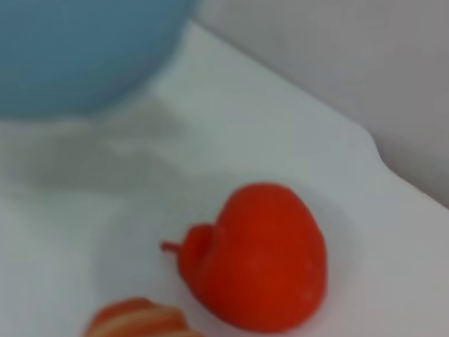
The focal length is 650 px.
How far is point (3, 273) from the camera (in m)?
0.391
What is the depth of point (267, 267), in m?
0.319
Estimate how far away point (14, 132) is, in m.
0.514
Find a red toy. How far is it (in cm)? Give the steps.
Position in the image: (255, 265)
Opposite edges: (222, 211), (302, 323)
Size in the image = √((302 − 222)² + (323 − 211)²) = 138 px
Physical size ≈ 7.1 cm
Distance = focal length × physical size / size in the image = 650 × 7.1 / 138 = 33.4 cm
